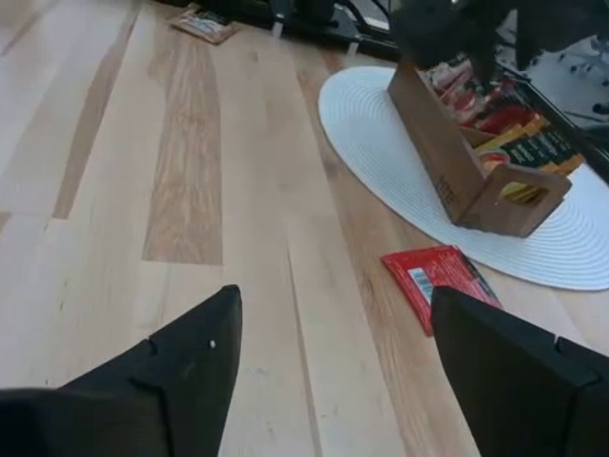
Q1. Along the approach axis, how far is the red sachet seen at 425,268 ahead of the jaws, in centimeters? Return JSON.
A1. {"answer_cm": 16.9}

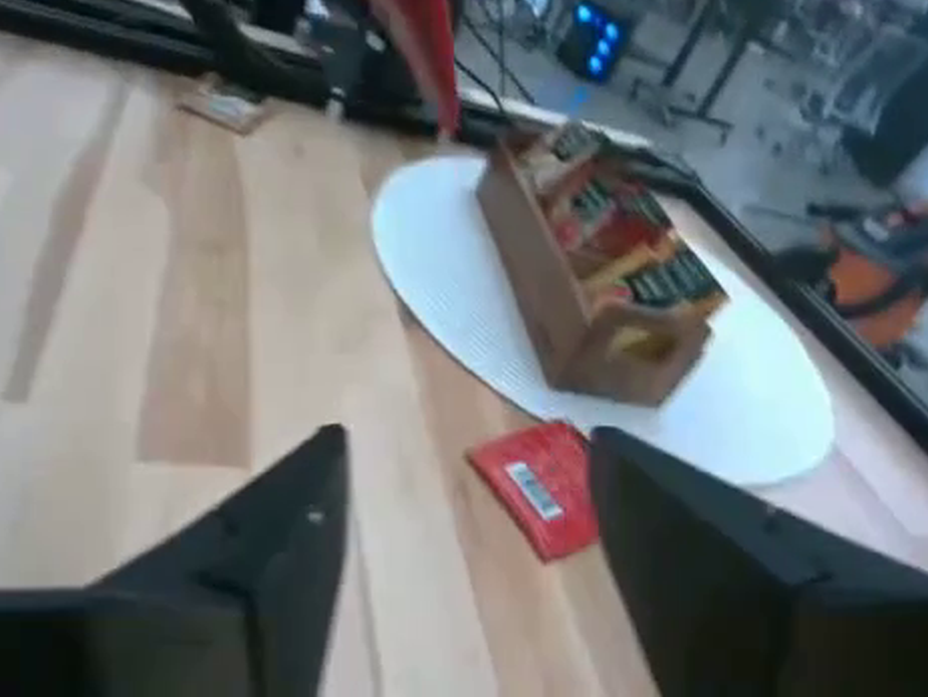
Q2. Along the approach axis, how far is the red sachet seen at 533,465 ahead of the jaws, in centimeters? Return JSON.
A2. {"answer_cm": 18.4}

